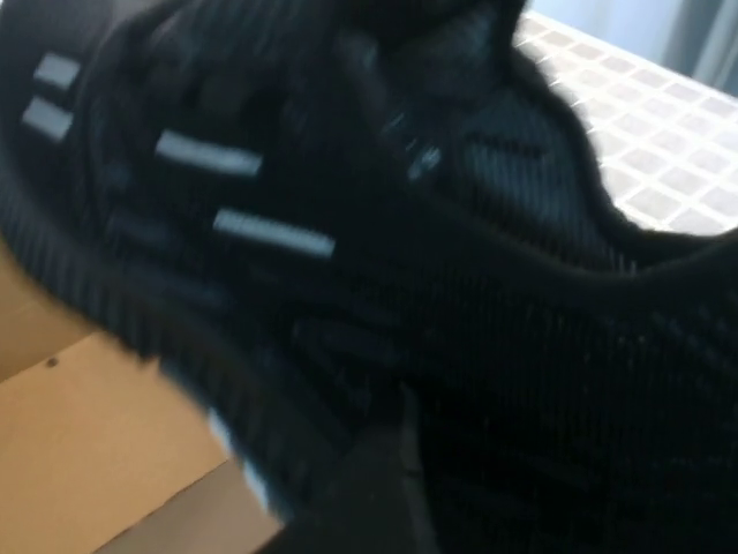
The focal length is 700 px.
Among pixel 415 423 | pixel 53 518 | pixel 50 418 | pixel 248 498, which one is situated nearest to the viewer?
pixel 415 423

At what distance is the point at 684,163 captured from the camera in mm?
597

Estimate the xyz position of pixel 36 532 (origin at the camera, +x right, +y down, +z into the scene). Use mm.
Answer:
(-168, 123, 361)

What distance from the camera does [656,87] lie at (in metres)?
0.684

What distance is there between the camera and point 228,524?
0.276 metres

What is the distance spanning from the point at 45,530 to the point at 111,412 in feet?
0.243

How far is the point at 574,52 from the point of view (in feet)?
2.397

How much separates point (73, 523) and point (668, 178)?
19.79 inches

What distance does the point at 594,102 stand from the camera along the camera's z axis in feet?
2.176

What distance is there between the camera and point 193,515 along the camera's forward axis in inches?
9.93

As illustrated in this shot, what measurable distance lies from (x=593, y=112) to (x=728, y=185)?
0.453 feet

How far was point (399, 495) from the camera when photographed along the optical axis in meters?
0.080

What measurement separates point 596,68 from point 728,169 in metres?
0.183

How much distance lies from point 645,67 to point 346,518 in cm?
74.1

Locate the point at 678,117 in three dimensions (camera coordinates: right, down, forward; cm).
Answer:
(28.7, -16.1, 64.6)

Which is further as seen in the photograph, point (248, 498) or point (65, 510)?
point (65, 510)

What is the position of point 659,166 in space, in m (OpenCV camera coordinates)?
(0.247, -0.106, 0.592)

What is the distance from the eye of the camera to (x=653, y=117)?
647 millimetres

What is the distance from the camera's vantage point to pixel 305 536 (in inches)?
2.80

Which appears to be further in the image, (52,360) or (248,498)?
(52,360)

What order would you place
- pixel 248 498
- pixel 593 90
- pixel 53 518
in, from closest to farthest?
pixel 248 498
pixel 53 518
pixel 593 90

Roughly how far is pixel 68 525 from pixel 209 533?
0.137 metres
